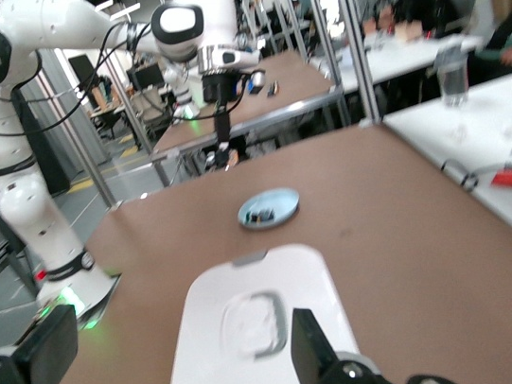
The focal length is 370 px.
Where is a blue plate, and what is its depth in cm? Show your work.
Position in the image: (271, 208)
Endpoints: (238, 219), (298, 199)
Apparent span = √((298 - 238)² + (219 - 199)²) = 63 px
Actual span ≈ 18.4 cm
Distance = focal length · actual span / apparent span = 370 · 18.4 / 63 = 108.1 cm
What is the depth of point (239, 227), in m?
1.071
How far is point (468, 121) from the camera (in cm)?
111.6
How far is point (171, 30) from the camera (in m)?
0.736
